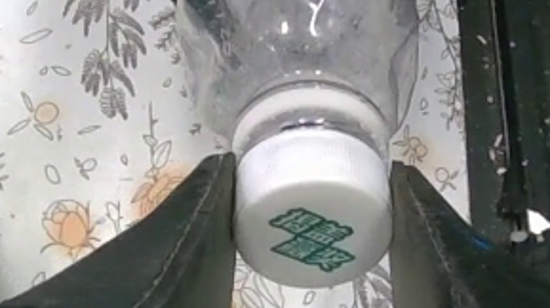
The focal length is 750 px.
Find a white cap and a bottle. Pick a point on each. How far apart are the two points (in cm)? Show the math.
White cap: pixel (313, 196), depth ≈ 12.7 cm
Bottle: pixel (295, 10), depth ≈ 15.4 cm
Gap across the image ≈ 3.5 cm
Depth gap = 15.4 − 12.7 = 2.7 cm
Total distance = √(gap across the image² + depth gap²) = √(3.5² + 2.7²) = 4.4 cm
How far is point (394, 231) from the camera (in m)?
0.132
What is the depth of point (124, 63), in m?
0.305
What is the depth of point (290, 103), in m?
0.141
